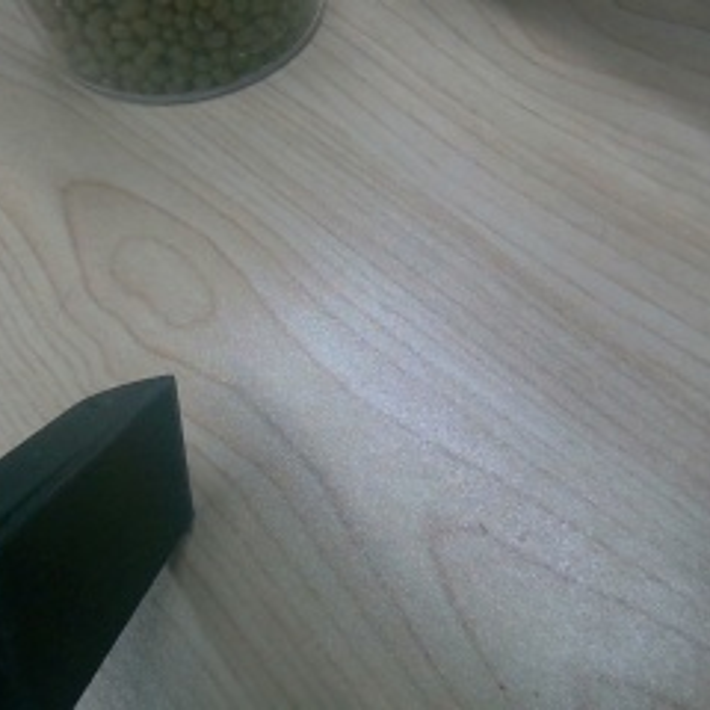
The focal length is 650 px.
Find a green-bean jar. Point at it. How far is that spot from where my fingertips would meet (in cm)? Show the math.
Where the fingertips would meet: pixel (490, 392), depth ≈ 11.2 cm
Green-bean jar: pixel (152, 51), depth ≈ 10.8 cm
Ahead = object depth − fingertip depth = 10.8 − 11.2 = -0.4 cm
Right of the fingertips ≈ -5.7 cm
Down from the fingertips ≈ -5.8 cm
Total distance = √(ahead² + right² + down²) = √((-0.4)² + (-5.7)² + (-5.8)²) = 8.1 cm
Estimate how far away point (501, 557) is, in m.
0.079
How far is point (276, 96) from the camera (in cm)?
11.7
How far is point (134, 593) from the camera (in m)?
0.064
